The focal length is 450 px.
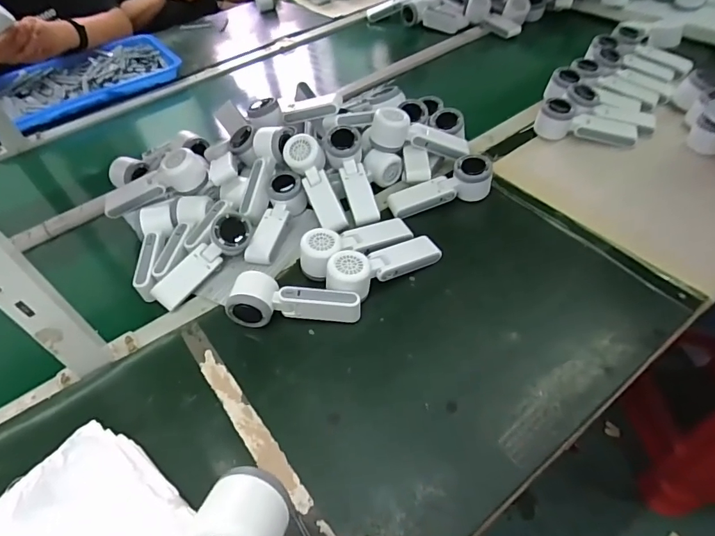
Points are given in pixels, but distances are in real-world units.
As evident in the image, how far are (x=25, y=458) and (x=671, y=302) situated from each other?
0.783m

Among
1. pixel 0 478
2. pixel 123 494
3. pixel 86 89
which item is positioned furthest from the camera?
pixel 86 89

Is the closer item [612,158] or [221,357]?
[221,357]

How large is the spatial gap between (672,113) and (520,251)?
447 mm

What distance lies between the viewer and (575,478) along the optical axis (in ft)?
3.526

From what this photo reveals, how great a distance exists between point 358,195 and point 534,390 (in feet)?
1.201

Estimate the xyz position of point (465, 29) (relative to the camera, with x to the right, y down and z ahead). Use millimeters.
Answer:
(271, -598, 1132)

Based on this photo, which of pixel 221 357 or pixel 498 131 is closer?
pixel 221 357

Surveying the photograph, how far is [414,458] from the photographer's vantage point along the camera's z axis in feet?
1.559

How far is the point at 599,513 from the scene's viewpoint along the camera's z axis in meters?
1.036

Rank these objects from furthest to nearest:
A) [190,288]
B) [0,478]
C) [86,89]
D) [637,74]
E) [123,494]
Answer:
[86,89], [637,74], [190,288], [0,478], [123,494]

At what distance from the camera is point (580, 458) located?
1.089 metres

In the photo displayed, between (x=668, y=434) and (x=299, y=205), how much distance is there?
92.1 centimetres

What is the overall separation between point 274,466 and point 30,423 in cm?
29.0

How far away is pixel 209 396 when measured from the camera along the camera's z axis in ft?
1.735

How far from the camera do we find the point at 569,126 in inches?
30.74

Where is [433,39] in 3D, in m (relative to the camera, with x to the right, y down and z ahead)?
(0.197, -0.596, 1.178)

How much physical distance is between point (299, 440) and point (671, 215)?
72.2 cm

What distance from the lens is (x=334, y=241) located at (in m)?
0.614

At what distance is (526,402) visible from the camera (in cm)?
50.0

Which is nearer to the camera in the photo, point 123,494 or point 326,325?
point 123,494

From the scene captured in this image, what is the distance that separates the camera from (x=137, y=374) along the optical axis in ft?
1.819

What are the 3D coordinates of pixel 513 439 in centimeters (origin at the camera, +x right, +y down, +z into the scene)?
(16.4, 18.0, 47.5)
